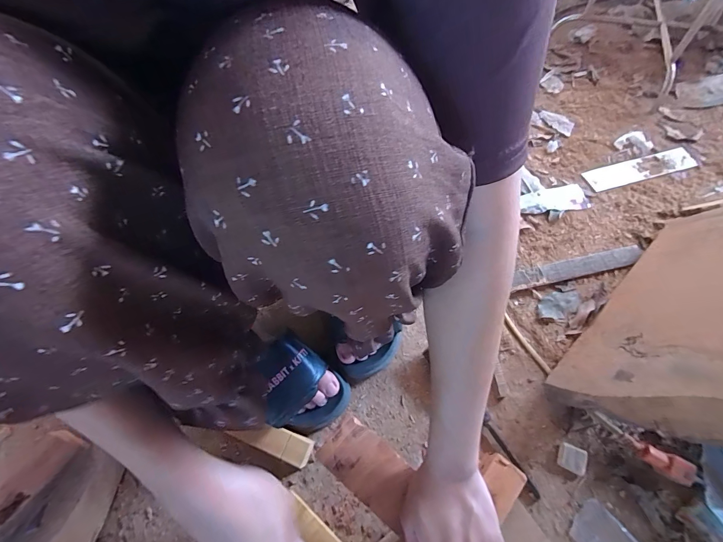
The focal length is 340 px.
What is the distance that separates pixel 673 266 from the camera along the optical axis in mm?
504

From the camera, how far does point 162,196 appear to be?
0.15 m

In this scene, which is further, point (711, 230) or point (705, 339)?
point (711, 230)

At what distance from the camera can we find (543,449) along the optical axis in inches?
18.21

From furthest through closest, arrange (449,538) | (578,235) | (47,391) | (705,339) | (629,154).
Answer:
1. (629,154)
2. (578,235)
3. (705,339)
4. (449,538)
5. (47,391)

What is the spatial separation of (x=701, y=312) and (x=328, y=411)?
18.85 inches

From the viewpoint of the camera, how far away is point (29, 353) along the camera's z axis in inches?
4.52

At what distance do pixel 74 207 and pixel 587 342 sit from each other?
58.5 cm

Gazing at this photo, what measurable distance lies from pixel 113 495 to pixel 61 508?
54mm

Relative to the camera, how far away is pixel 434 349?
29.2 cm

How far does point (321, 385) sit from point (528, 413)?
0.978 feet

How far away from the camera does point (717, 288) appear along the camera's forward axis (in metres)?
0.41

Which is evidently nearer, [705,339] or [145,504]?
[705,339]

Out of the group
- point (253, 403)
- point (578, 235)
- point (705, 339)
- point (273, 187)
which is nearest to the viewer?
point (273, 187)

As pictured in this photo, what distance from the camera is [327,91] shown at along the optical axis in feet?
0.33

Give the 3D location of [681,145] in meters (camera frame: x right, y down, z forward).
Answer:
(0.674, -0.264, 0.713)

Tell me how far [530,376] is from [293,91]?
534 mm

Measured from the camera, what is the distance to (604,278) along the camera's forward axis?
1.856 ft

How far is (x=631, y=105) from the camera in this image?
78.4cm

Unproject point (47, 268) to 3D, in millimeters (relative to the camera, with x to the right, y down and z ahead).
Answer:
(-95, -1, 102)

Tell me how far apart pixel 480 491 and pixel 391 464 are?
91mm

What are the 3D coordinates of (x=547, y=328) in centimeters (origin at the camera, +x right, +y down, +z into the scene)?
(29.4, 9.1, 53.5)

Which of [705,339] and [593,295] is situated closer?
[705,339]
